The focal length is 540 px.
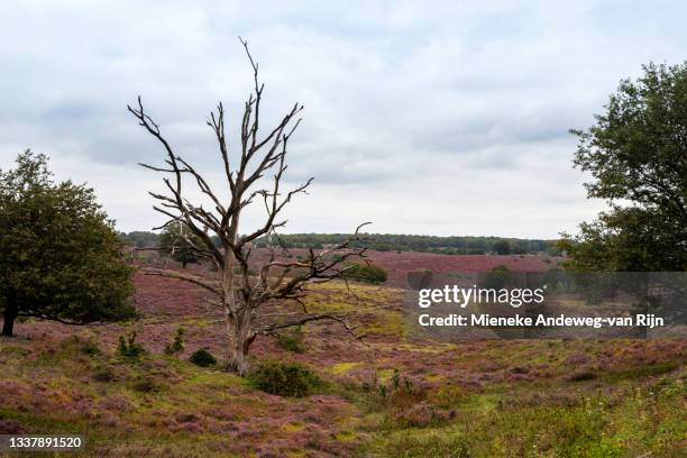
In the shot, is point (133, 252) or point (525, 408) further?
point (133, 252)

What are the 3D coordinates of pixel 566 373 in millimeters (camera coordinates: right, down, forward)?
(11340, 7341, 27656)

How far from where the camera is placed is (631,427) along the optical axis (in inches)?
553

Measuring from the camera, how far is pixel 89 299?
26828mm

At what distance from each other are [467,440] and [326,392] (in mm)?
12518

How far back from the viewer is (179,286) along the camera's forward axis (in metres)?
72.4

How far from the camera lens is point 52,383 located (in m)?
18.2

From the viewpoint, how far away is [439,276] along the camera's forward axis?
2704 inches

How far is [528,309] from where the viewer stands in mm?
45875

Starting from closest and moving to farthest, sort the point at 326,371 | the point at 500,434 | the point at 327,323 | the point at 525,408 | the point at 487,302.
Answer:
the point at 500,434 → the point at 525,408 → the point at 326,371 → the point at 487,302 → the point at 327,323

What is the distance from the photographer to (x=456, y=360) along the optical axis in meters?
38.9

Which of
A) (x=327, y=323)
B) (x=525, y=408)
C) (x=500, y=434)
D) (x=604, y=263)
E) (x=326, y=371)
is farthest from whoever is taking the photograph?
(x=327, y=323)

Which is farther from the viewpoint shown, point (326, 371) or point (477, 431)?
point (326, 371)

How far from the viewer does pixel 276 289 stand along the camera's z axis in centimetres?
2777

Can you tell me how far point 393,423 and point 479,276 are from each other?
4538cm

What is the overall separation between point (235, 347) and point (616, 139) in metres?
20.4

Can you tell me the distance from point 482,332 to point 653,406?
4072 centimetres

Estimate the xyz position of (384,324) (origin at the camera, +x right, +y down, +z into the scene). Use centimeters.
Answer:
(484, 1134, 6419)

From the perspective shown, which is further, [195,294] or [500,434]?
[195,294]

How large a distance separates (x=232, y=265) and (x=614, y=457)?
62.0ft

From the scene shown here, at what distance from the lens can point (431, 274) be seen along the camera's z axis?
66875mm

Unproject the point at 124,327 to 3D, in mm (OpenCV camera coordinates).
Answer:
(-18375, 8224, 45500)

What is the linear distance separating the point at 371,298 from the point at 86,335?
47107 millimetres
